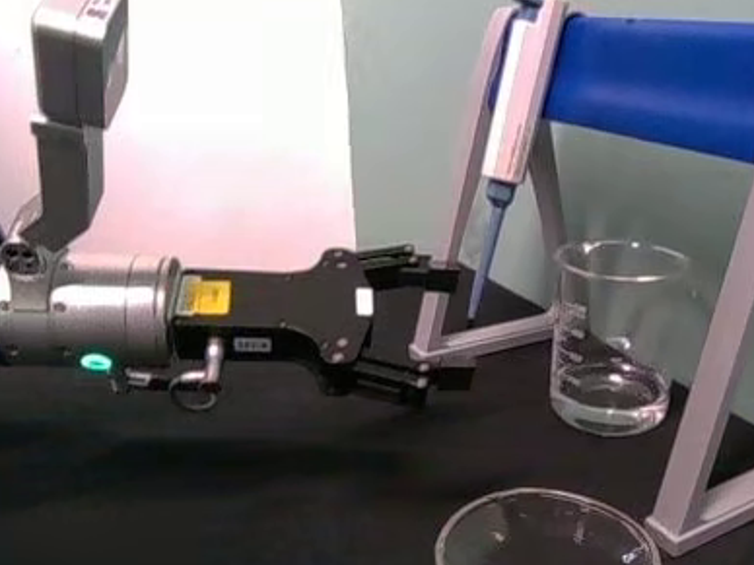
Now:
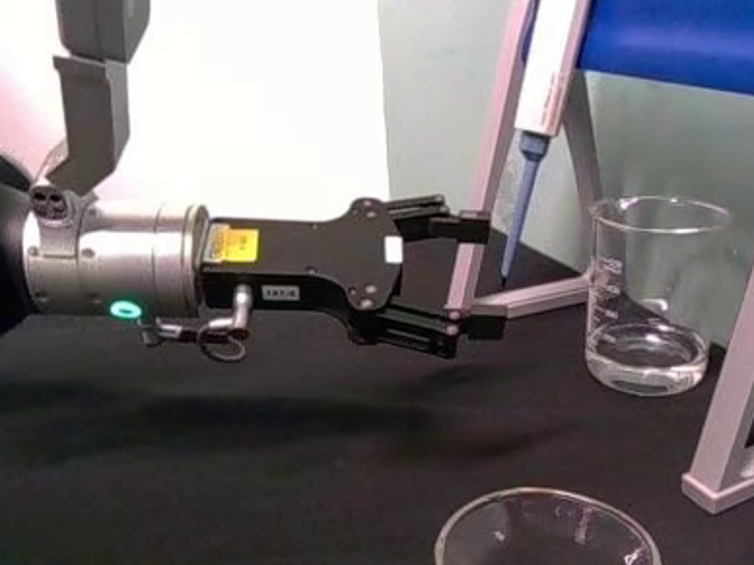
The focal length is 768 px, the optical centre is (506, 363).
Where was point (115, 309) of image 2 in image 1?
[86, 361]
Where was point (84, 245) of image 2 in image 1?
[56, 299]
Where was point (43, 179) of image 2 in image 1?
[16, 236]
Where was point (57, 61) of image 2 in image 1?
[35, 126]
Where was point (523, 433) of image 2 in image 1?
[490, 476]
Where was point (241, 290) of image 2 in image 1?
[214, 342]
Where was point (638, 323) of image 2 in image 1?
[601, 363]
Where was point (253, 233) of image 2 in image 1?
[225, 285]
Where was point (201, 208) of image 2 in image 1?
[173, 260]
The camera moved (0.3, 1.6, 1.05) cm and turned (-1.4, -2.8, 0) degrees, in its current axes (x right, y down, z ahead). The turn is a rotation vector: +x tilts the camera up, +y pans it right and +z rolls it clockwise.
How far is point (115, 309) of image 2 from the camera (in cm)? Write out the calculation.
Match in image 1: (86, 361)
Lens distortion: small
Without the rotation = (86, 361) rotated by (1.4, 2.8, 0) degrees = (133, 343)
Shift in y = 343 - 309 = 34 px
Pixels from centre = 343 - 363 = -20 px
Depth = (focal length × move down - pixels from centre × move ahead) / shift = (768 × 1.6 - (-20) × 1.05) / 34 = (1228.8 - (-21)) / 34 = 1249.8 / 34 = 36.8 cm
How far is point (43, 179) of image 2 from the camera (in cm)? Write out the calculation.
Match in image 1: (16, 236)
Lens distortion: small
Without the rotation = (16, 236) rotated by (1.4, 2.8, 0) degrees = (65, 221)
Shift in y = 221 - 179 = 42 px
Pixels from centre = 221 - 363 = -142 px
Depth = (focal length × move down - pixels from centre × move ahead) / shift = (768 × 1.6 - (-142) × 1.05) / 42 = (1228.8 - (-149.1)) / 42 = 1377.9 / 42 = 32.8 cm
